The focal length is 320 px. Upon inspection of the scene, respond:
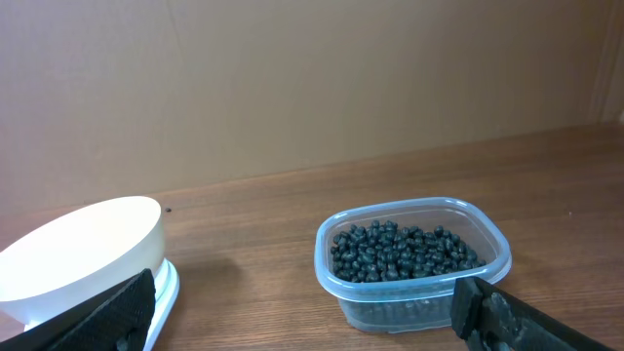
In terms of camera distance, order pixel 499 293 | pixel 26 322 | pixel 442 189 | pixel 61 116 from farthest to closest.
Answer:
pixel 61 116, pixel 442 189, pixel 26 322, pixel 499 293

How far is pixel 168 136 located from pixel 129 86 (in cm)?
11.2

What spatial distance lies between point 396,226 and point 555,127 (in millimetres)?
485

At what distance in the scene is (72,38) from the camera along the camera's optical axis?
1.781ft

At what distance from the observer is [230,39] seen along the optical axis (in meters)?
0.539

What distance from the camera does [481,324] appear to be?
0.086 metres

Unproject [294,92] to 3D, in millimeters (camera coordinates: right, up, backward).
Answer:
(-25, 151, -577)

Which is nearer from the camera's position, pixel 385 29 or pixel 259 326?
pixel 259 326

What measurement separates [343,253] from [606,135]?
55.3cm

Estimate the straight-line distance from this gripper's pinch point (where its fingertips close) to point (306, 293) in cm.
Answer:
26.6

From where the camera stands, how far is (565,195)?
1.359ft

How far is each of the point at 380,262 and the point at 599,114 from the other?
595 mm

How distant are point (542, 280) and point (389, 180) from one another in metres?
0.264

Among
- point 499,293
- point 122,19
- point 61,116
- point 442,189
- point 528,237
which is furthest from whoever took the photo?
point 61,116

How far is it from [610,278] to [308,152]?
0.461 m

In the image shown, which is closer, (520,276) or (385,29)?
(520,276)

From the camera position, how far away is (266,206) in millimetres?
534

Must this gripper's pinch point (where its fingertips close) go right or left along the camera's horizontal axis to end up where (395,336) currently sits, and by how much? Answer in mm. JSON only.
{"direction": "right", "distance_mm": 77}

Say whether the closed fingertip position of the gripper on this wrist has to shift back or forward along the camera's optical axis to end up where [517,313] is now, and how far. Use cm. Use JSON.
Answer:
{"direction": "back", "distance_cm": 2.3}

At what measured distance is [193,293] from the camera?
14.76 inches

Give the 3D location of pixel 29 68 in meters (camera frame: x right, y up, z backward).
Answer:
(-0.505, 0.192, -0.567)

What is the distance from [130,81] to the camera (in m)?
0.573

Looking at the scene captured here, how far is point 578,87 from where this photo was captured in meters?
0.564

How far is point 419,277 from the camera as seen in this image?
0.265 metres

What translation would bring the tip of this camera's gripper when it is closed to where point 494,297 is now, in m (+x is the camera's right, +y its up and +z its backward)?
(0.047, 0.004, 0.015)

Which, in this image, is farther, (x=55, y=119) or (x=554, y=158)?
(x=55, y=119)

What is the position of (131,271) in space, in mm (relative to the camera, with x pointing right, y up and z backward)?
(-169, -92, -300)
